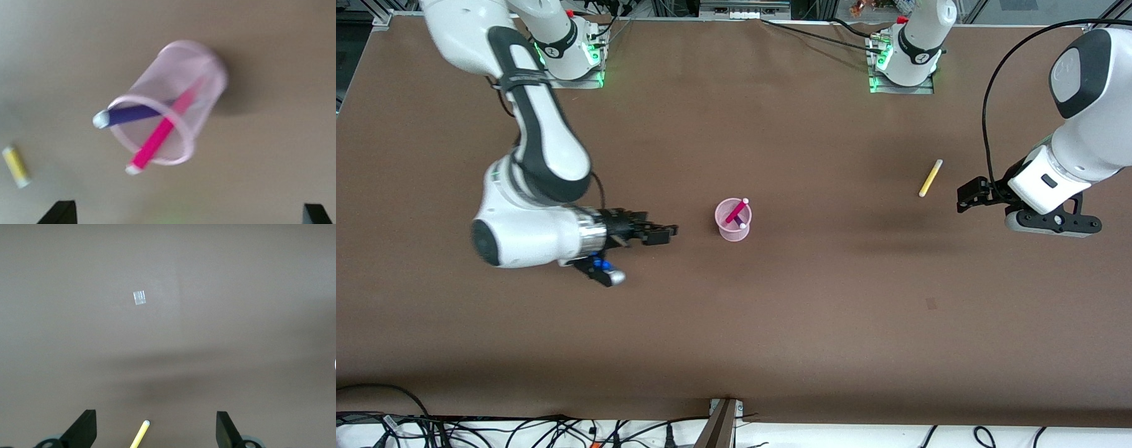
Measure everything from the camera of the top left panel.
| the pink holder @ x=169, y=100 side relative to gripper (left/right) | Left |
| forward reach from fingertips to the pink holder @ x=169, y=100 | 18.6 centimetres |
